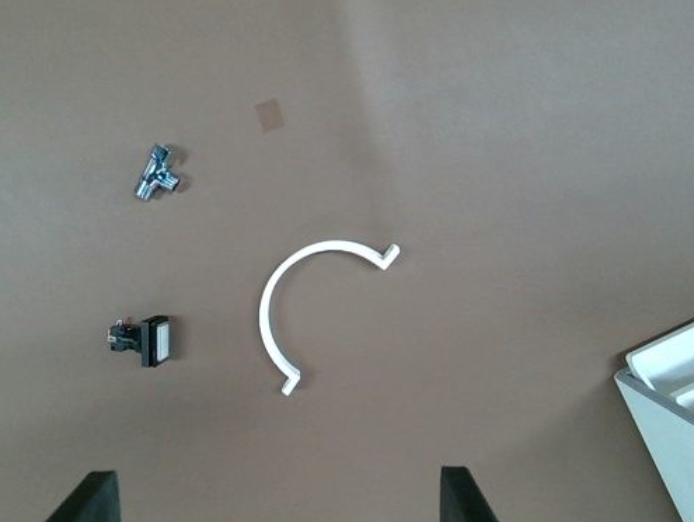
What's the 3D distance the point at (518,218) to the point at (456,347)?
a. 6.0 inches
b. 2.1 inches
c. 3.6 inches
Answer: a
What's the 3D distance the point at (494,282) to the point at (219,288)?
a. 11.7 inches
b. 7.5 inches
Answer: a
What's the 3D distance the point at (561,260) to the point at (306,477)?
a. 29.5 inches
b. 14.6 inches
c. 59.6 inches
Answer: b
